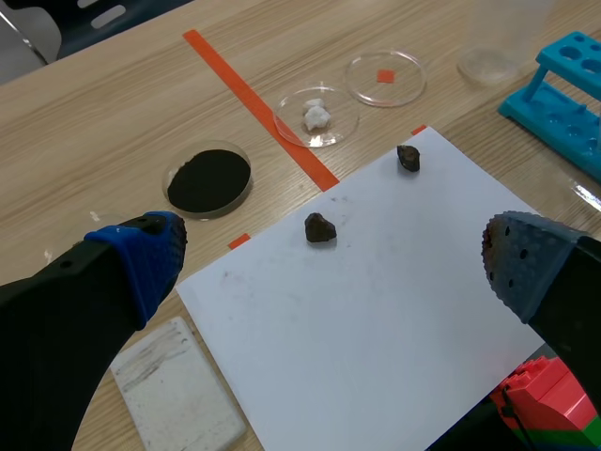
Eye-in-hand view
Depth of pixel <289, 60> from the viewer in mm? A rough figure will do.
460

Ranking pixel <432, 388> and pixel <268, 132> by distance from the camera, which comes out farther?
pixel <268, 132>

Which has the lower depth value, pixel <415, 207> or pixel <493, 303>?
pixel <493, 303>

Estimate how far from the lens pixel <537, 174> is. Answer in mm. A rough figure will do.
355

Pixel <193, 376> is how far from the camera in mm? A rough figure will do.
275

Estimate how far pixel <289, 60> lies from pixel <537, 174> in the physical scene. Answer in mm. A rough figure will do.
310

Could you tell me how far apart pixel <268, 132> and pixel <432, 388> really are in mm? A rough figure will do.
294

